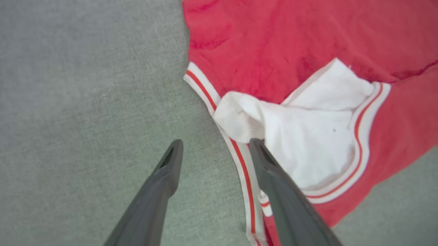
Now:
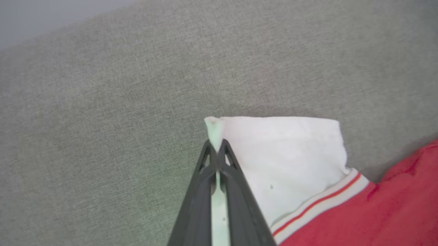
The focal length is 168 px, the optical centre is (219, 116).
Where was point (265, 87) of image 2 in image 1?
out of view
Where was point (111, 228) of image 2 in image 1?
[124, 124]
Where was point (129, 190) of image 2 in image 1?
[145, 84]
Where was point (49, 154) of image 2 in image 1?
[60, 50]
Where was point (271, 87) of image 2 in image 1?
out of view
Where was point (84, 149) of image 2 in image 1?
[98, 44]
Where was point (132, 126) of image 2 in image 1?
[150, 21]
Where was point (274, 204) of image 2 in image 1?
[293, 98]
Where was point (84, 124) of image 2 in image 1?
[99, 19]
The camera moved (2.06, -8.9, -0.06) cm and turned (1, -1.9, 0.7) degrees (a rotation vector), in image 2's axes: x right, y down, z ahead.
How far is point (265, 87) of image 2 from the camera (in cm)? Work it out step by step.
Match in image 1: out of view, so can't triangulate
Estimated depth: about 15.7 cm
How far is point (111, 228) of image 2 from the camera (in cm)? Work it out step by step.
Match in image 1: (124, 124)
Lens distortion: too large to triangulate
Estimated depth: about 14.2 cm
